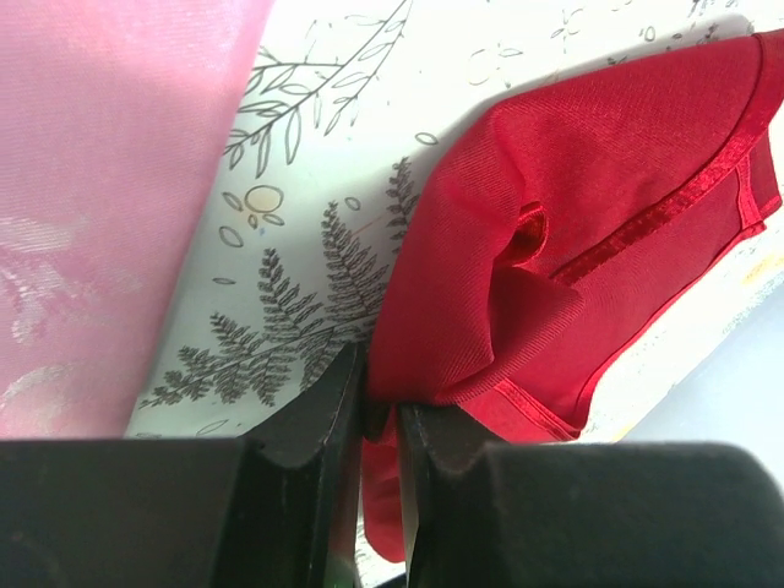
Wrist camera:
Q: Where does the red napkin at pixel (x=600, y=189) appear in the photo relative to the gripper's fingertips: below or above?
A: above
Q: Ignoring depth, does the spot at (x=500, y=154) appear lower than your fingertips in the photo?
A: no
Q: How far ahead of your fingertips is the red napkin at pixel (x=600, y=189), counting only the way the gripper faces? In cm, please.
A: 4.0cm
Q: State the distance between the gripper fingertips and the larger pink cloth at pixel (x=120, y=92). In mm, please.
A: 101mm
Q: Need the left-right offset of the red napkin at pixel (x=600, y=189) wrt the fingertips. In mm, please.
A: right by 69mm
